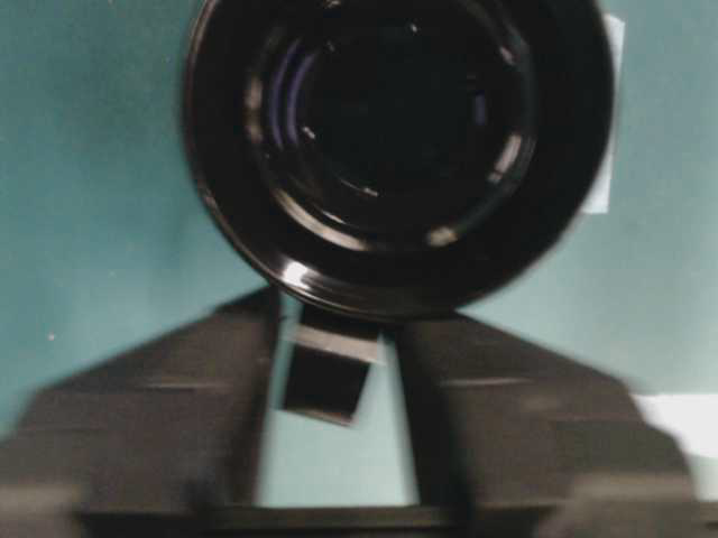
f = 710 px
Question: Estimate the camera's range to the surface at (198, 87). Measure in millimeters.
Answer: 139 millimeters or so.

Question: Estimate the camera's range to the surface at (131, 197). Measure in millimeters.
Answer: 188 millimeters or so.

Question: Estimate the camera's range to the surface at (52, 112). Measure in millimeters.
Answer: 184 millimeters or so.

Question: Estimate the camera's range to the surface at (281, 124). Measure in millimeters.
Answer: 174 millimeters or so.

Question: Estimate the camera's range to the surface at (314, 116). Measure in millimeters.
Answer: 179 millimeters or so.

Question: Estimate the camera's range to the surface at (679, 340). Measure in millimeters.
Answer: 189 millimeters or so.

